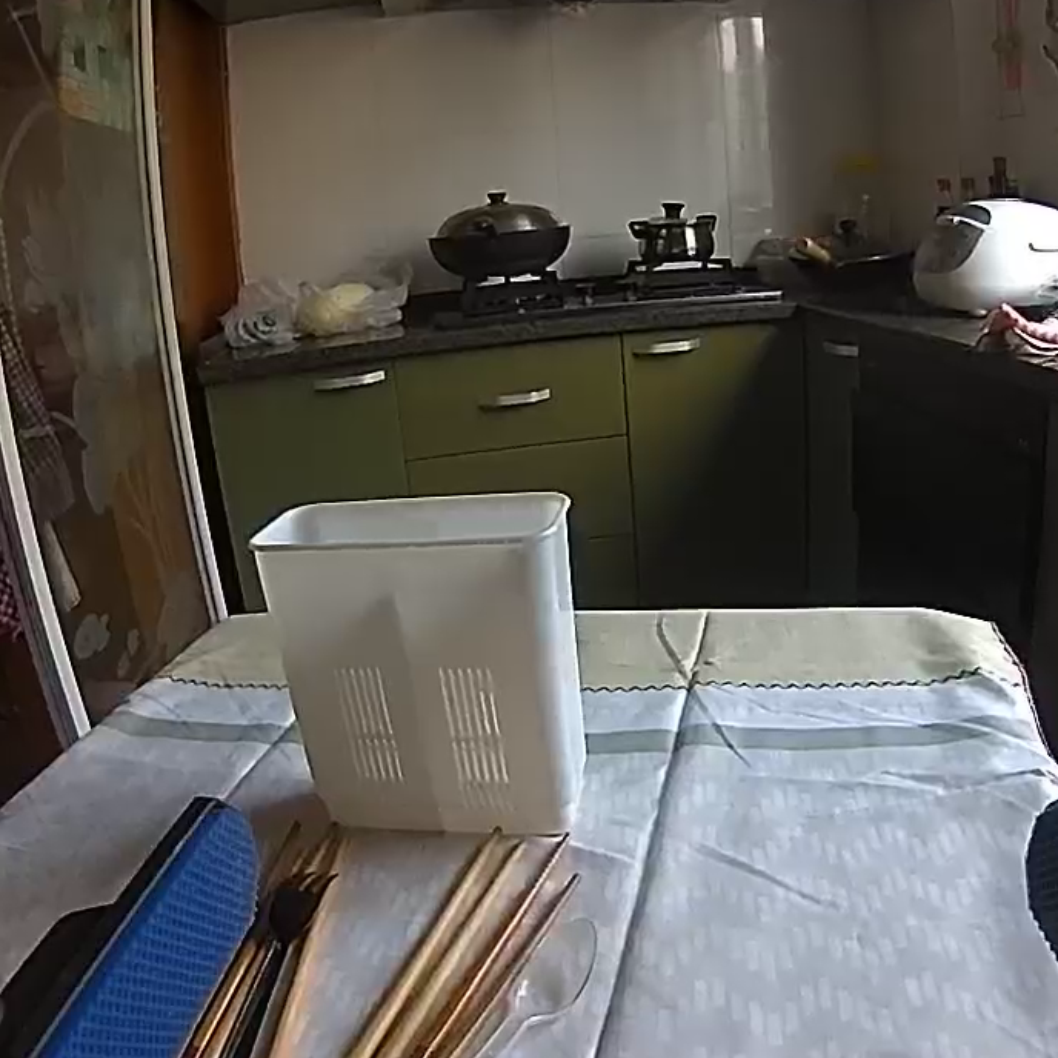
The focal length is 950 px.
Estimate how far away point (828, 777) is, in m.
0.48
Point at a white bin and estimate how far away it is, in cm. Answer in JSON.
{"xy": [426, 622], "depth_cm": 41.1}
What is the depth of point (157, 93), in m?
1.54
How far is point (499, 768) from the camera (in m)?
0.44
